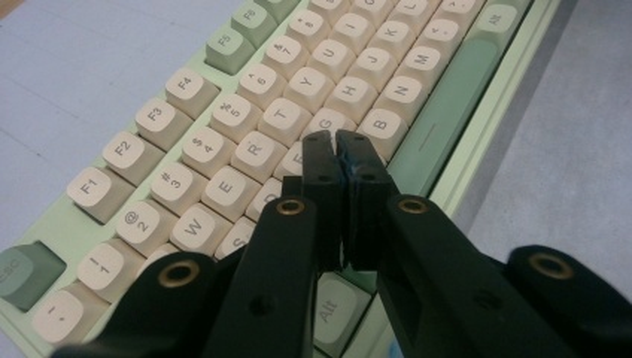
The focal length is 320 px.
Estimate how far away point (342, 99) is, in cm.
13.3
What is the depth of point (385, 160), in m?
0.12
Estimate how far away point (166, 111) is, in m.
0.14
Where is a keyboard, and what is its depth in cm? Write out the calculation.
Position in the image: (246, 112)
Edges: (45, 213), (540, 40)
Size in the image = sqrt((540 - 45)**2 + (213 - 40)**2) = 524 px
Physical size ~ 22.7 cm
Depth = focal length * physical size / size in the image = 320 * 22.7 / 524 = 13.9 cm
